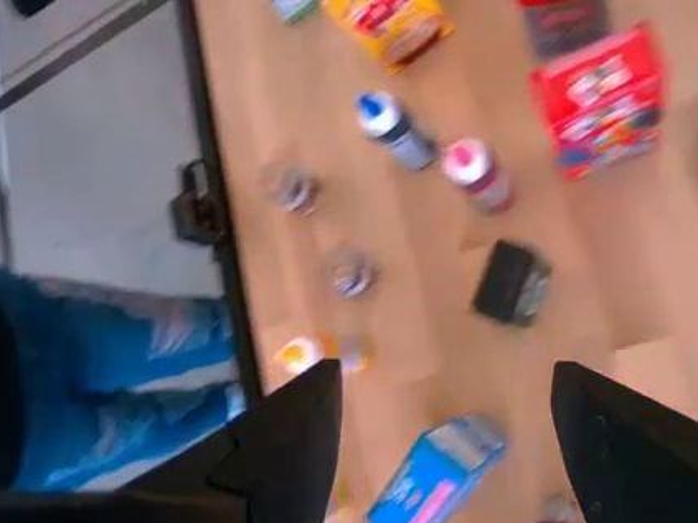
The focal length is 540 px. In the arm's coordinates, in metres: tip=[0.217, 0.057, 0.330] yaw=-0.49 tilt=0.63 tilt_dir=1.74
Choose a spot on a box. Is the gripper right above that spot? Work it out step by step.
Box: at (457, 451)
Going straight down, the gripper lands at: (597, 366)
Offset right in the image ≈ -0.081 m
Offset up in the image ≈ -0.054 m
Image right, in the arm's axes = (cos(yaw), sin(yaw)) = (cos(-0.49), sin(-0.49)) = (0.882, -0.471)
Image up, in the arm's axes = (-sin(yaw), cos(yaw)) = (0.471, 0.882)
Move = offset right × image right + offset up × image up = -0.081 × (0.882, -0.471) + (-0.054) × (0.471, 0.882) = (-0.097, -0.009) m
New position = tip + move = (0.217, 0.057) + (-0.097, -0.009) = (0.120, 0.048) m
Length of the move = √((-0.097)² + (-0.009)²) = 0.097 m
Lined up (within 0.02 m)? 0.097 ≥ 0.02, so no
